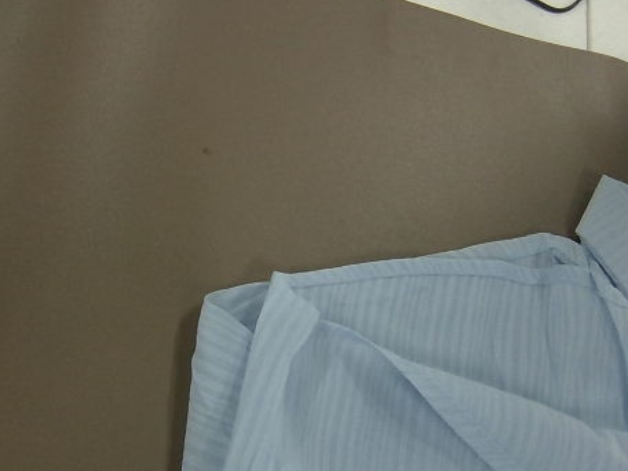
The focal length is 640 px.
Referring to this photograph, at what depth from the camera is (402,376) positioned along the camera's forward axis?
28.4cm

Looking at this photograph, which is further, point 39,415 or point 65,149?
point 65,149

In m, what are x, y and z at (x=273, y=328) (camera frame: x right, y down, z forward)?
(-0.017, 0.040, 0.272)

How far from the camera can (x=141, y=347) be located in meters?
0.25

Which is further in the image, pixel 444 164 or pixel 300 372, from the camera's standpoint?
pixel 444 164

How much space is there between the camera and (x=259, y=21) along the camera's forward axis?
320 millimetres

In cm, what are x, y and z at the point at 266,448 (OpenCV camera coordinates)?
(-1.9, 8.6, 25.5)

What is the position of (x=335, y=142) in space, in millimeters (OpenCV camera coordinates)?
(10, -45, 312)

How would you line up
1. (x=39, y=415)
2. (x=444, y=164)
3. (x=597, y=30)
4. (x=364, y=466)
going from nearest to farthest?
(x=39, y=415) < (x=364, y=466) < (x=444, y=164) < (x=597, y=30)

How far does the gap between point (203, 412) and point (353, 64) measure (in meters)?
0.19

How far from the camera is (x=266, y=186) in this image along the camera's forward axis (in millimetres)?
293

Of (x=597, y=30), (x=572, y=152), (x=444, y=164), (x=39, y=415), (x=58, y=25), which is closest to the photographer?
(x=39, y=415)

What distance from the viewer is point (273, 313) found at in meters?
0.27

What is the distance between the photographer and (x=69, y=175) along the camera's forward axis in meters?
0.27

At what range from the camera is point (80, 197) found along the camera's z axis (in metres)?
0.27

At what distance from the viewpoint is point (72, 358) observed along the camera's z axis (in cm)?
24.4

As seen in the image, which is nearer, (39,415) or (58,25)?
(39,415)

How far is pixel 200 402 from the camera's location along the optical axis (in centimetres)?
25.3

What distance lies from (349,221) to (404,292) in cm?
4.1

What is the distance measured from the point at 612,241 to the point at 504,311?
2.81 inches

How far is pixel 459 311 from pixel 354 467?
0.09 meters

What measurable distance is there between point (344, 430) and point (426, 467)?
3.8cm

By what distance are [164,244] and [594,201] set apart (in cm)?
21.8
